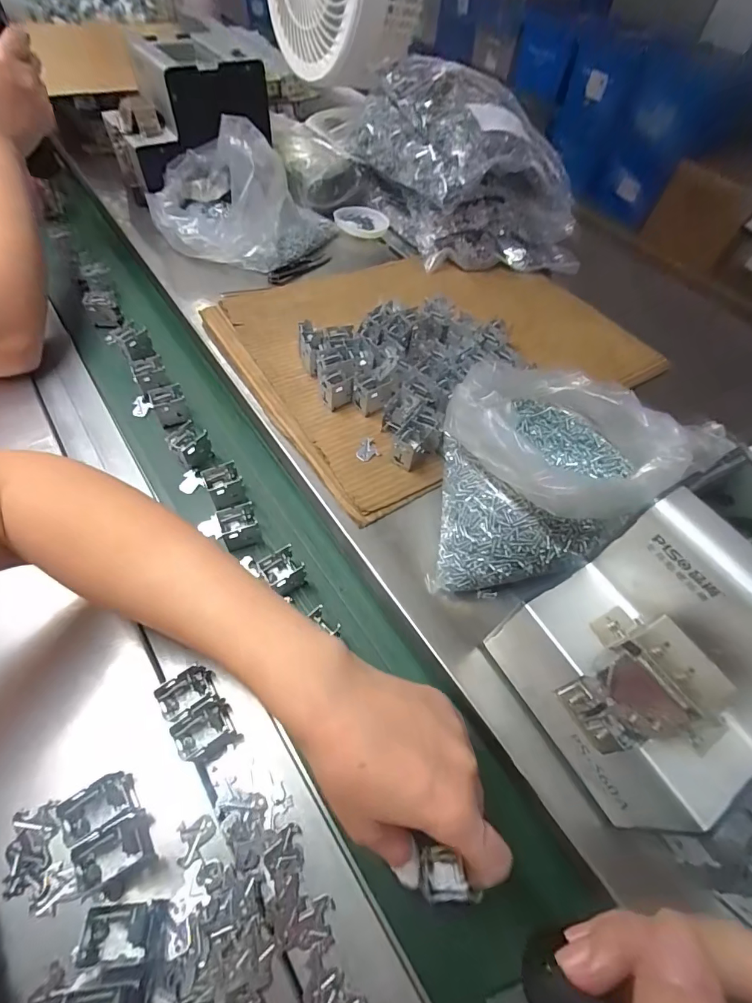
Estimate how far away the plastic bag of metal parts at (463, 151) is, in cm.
57.4
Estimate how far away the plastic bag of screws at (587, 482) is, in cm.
33.4
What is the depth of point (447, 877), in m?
0.237
